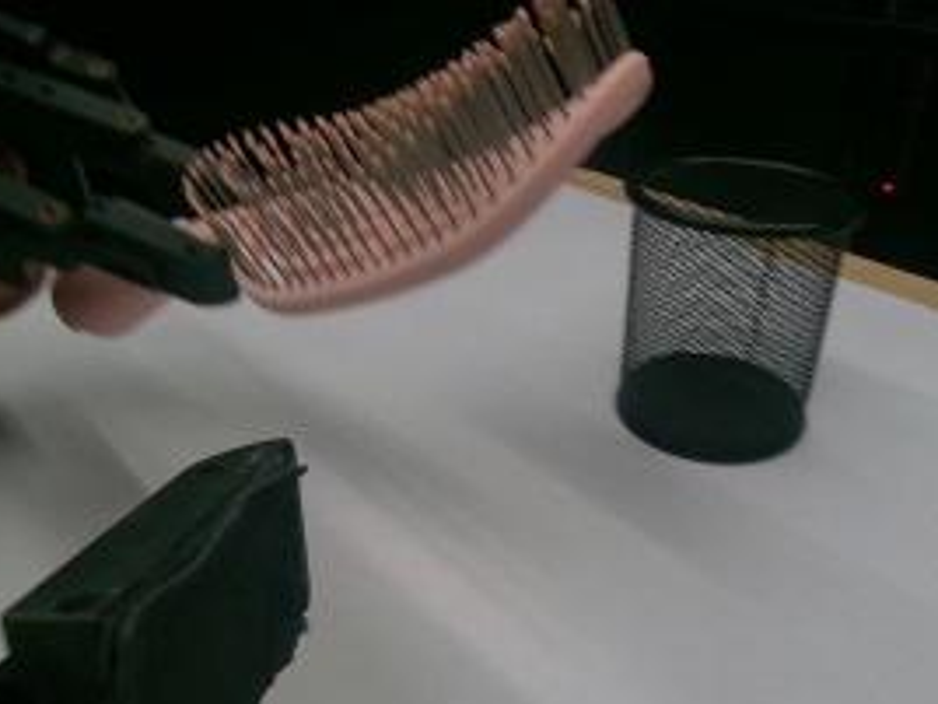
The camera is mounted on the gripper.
- In this frame rotated by 180 degrees, is the hairbrush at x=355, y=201 to the left or right of the cup?
- right
- If a card slides sideways across the lens and the cup is still visible after the hairbrush is hidden, which side did the card come from, left or right?
- left
- If you slide a sheet of paper up over the printed photo from its bottom edge, which of the cup or the hairbrush gets hidden first?
- the cup
- Suppose both were swapped for identical balls at the same spots. Which ball would appear tinier, the cup or the hairbrush?
- the cup
